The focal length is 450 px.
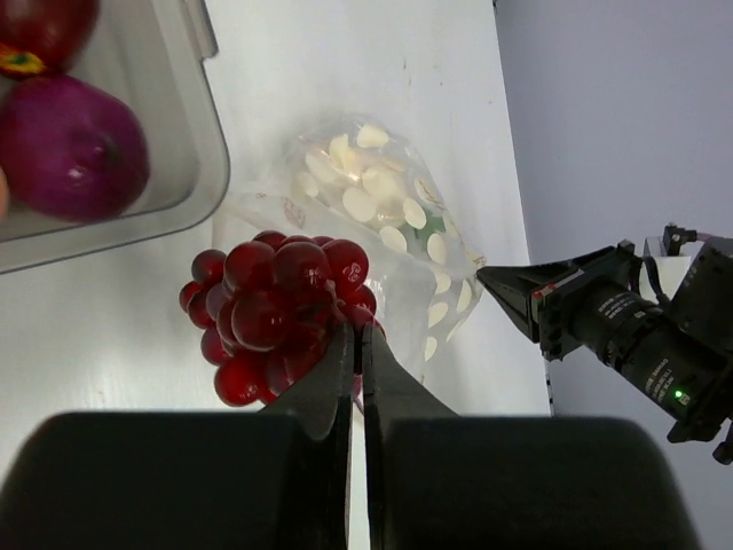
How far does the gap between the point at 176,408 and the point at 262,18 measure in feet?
1.087

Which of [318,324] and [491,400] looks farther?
[491,400]

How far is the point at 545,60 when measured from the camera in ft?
2.269

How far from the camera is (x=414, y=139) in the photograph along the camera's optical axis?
511mm

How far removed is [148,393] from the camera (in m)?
0.300

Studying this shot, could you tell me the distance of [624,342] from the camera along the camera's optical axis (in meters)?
0.317

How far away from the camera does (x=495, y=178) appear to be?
621 millimetres

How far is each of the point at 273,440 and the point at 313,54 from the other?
45.5 cm

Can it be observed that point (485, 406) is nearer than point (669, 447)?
Yes

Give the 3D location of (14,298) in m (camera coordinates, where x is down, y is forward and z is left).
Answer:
(0.011, 0.257, 0.206)

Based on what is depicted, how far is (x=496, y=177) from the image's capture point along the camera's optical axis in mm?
624

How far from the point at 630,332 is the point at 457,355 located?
23.2cm

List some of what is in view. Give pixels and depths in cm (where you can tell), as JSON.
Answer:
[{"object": "bag", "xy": [384, 211]}, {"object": "grapes", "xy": [275, 312], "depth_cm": 15.2}]

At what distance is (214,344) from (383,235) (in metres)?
0.218

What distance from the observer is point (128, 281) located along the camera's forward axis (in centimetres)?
29.8

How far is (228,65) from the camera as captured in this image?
1.189 ft

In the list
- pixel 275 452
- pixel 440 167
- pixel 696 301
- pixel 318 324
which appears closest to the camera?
pixel 275 452

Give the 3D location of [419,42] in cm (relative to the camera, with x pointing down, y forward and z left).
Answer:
(-28.6, 53.8, -6.2)
